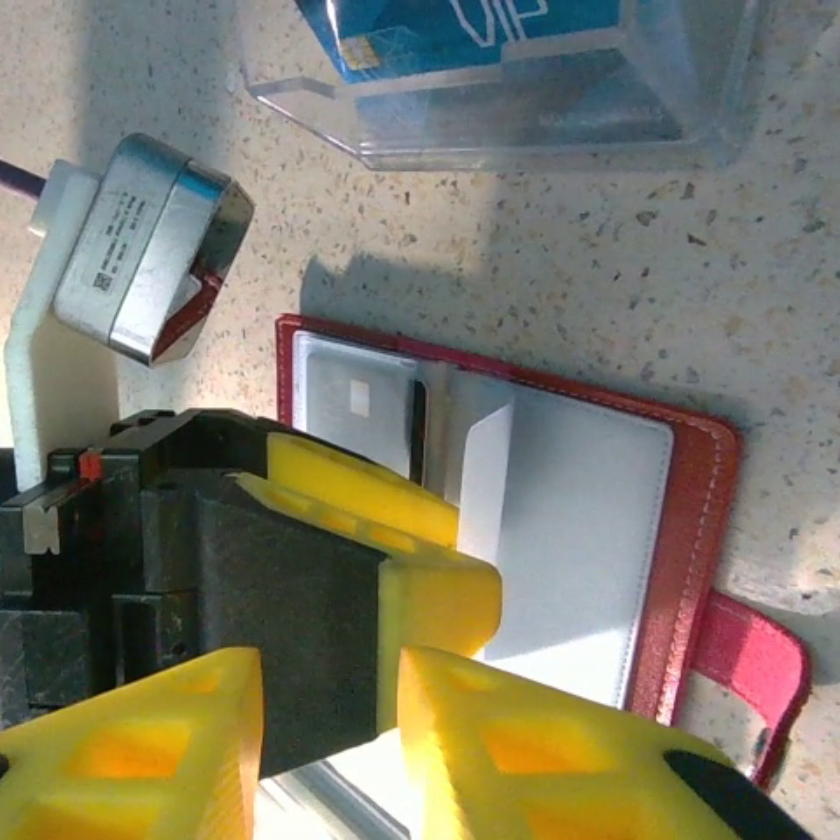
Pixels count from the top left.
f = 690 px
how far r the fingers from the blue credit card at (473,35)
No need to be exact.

~13 centimetres

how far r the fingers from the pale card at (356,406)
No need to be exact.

~14 centimetres

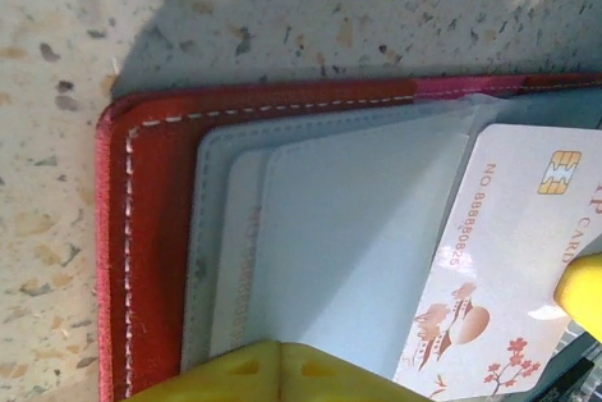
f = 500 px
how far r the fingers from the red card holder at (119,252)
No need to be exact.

~4 centimetres

